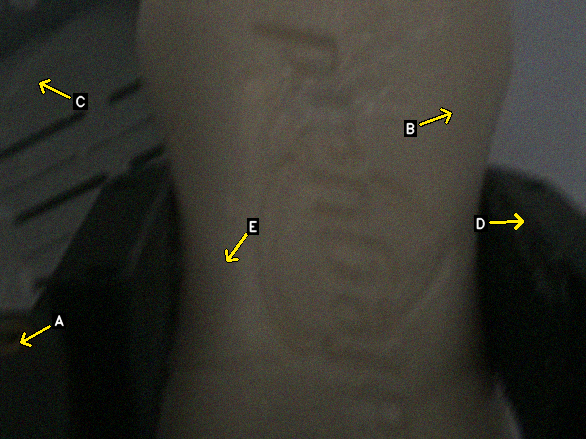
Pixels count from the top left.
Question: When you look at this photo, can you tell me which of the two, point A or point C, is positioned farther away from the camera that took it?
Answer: point C

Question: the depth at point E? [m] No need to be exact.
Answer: 0.08

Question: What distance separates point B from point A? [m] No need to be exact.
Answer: 0.05

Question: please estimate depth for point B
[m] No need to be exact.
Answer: 0.08

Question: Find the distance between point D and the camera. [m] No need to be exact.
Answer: 0.09

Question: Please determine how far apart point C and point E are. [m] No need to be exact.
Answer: 0.10

